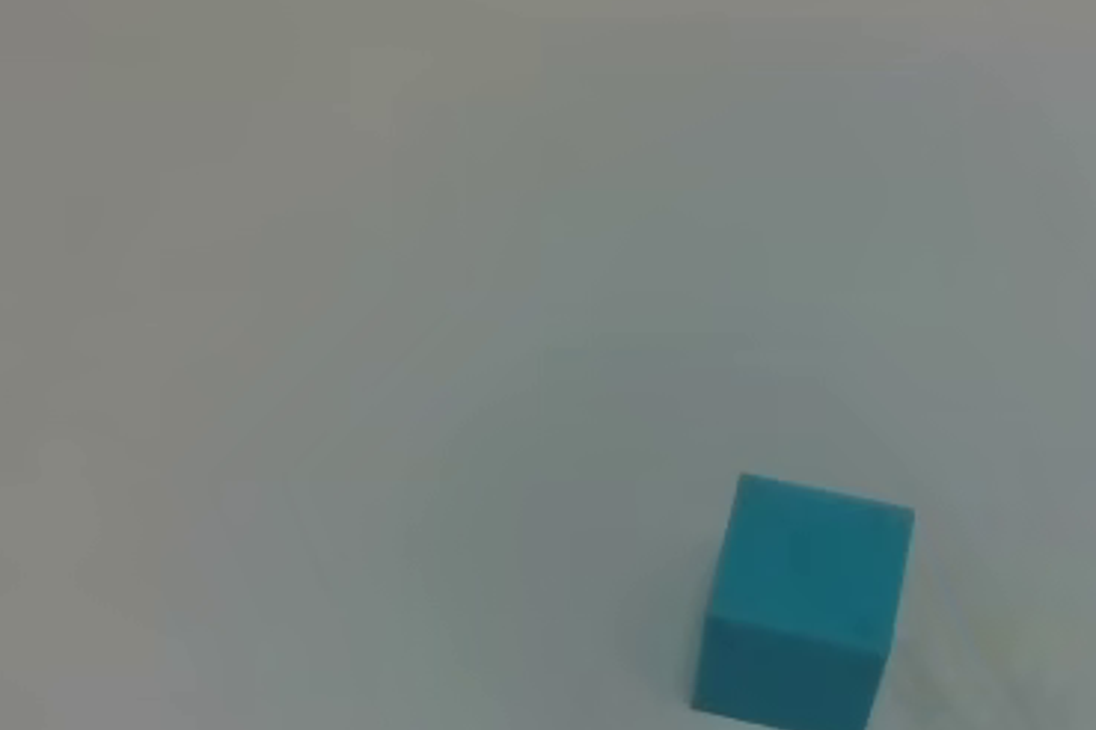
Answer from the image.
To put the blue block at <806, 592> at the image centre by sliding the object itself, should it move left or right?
Left
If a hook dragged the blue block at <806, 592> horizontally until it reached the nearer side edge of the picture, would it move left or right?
Right
